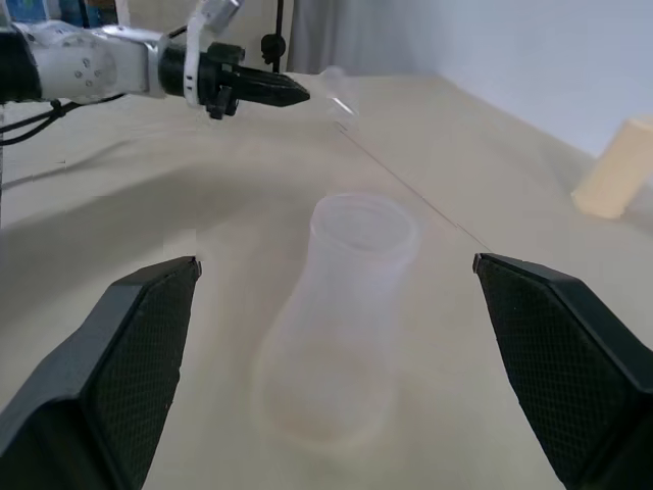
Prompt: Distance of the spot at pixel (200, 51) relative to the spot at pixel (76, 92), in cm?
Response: 11.4

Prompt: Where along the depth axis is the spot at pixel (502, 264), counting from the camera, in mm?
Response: 91

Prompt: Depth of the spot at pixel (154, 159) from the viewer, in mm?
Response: 448

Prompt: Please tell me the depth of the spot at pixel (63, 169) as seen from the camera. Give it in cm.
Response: 40.8

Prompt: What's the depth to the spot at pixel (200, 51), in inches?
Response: 14.8

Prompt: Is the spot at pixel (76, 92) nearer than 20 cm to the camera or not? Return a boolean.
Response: False

